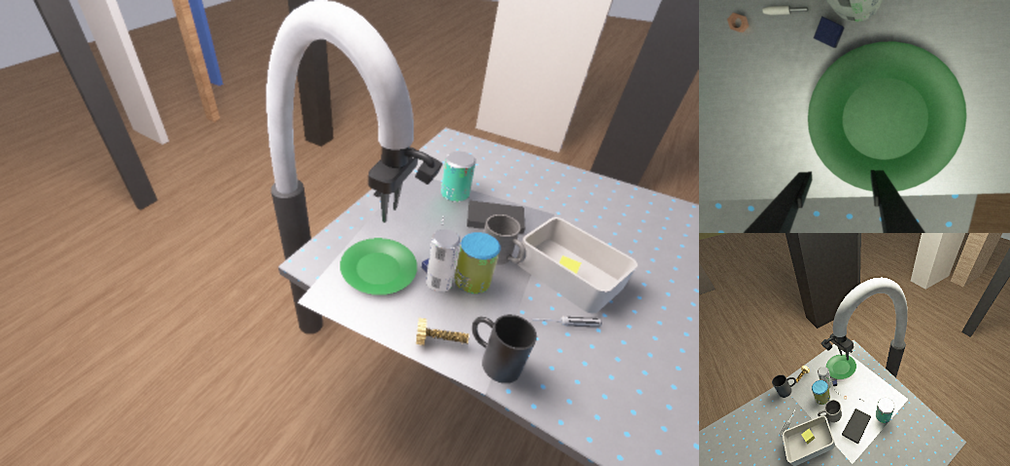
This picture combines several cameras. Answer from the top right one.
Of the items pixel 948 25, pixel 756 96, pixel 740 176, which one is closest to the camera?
pixel 948 25

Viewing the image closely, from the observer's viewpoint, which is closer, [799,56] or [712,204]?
[799,56]

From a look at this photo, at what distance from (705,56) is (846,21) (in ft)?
0.507

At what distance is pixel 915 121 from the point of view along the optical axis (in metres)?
0.265

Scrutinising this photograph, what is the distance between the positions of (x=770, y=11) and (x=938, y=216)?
307 millimetres

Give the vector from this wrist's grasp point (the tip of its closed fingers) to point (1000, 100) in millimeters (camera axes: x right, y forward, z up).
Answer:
(167, 112, 54)

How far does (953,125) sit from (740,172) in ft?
0.838

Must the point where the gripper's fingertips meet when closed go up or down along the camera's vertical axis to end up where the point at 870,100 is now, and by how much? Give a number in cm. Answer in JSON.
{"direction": "up", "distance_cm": 5.3}

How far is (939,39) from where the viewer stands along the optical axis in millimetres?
244

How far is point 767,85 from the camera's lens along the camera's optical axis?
263 millimetres

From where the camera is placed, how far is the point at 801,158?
0.939 ft

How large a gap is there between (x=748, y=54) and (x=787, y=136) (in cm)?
9.9

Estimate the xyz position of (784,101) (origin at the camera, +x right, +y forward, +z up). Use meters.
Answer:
(-0.078, 0.267, 0.017)

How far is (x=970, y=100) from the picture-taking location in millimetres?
260

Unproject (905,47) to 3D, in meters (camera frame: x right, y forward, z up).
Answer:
(0.049, 0.233, 0.067)

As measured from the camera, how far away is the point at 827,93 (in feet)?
0.823

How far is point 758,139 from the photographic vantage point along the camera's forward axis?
0.923ft

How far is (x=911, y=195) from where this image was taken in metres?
0.297

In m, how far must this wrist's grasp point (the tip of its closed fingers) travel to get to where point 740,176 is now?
0.203

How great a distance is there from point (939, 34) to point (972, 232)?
1.066m

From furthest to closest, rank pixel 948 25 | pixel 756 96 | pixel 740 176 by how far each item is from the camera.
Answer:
pixel 740 176 → pixel 756 96 → pixel 948 25

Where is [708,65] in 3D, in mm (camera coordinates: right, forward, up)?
(-159, 259, 55)

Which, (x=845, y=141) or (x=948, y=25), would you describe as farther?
(x=845, y=141)

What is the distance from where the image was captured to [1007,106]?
10.27 inches

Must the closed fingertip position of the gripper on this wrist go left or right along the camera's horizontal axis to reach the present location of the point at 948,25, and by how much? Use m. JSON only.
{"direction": "right", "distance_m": 0.103}

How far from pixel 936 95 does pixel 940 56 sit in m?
0.040
